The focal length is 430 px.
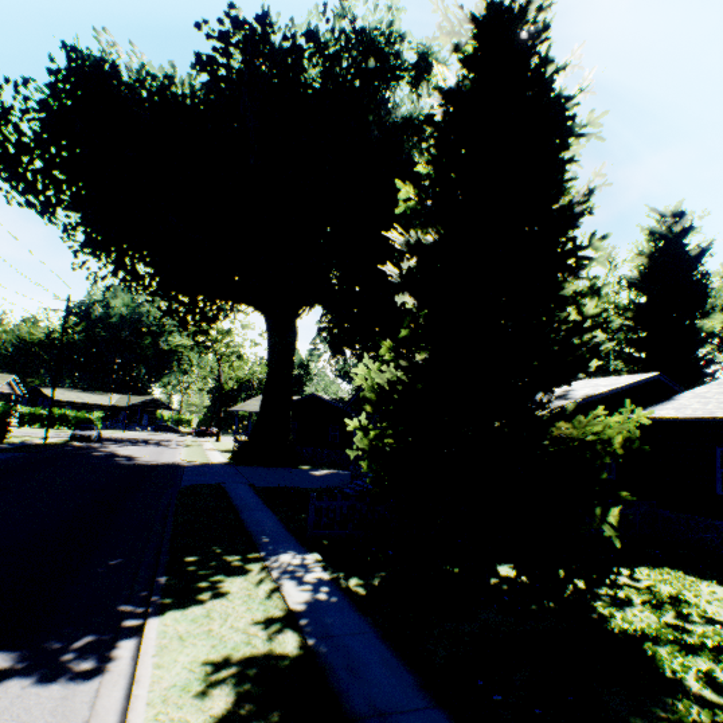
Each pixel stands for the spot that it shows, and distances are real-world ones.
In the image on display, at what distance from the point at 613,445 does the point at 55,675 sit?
908cm

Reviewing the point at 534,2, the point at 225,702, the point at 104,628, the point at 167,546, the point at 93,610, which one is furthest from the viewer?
the point at 534,2

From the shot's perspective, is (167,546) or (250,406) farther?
(250,406)

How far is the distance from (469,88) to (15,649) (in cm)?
1207

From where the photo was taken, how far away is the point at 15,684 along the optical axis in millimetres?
4479

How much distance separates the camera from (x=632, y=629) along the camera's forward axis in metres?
7.36

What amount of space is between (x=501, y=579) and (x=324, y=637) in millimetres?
5318

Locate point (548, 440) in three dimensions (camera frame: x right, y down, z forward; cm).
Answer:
(405, 175, 932)

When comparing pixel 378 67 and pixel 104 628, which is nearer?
pixel 104 628

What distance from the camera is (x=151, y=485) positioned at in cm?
1829

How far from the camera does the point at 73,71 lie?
2436 cm

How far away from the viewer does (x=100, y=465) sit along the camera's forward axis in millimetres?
23782

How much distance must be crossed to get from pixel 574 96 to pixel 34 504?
18.5 meters

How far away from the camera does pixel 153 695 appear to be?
434cm

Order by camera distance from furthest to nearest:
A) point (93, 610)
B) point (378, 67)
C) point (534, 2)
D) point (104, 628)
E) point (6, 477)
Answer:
point (378, 67) > point (6, 477) > point (534, 2) > point (93, 610) > point (104, 628)

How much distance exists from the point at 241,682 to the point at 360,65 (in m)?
44.7

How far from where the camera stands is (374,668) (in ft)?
17.2

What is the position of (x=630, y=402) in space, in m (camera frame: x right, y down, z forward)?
(11.90, 1.91, 19.18)

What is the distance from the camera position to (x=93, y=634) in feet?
18.6

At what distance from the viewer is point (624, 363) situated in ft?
122

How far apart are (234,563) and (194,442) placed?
48534mm

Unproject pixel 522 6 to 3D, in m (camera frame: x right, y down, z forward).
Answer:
(3.73, -8.24, 10.54)

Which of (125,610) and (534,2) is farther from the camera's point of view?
(534,2)
